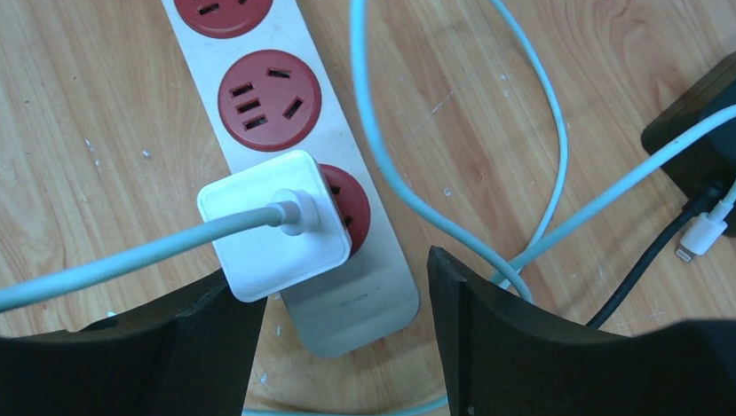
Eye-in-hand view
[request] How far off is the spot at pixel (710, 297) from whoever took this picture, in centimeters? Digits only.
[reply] 16.5
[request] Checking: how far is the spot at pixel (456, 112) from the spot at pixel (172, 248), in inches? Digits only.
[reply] 5.3
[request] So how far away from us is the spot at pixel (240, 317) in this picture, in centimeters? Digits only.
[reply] 11.3
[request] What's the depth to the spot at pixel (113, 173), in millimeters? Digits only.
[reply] 163
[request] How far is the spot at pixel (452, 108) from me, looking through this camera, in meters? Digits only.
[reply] 0.166
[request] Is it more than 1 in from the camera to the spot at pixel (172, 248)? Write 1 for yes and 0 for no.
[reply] 1
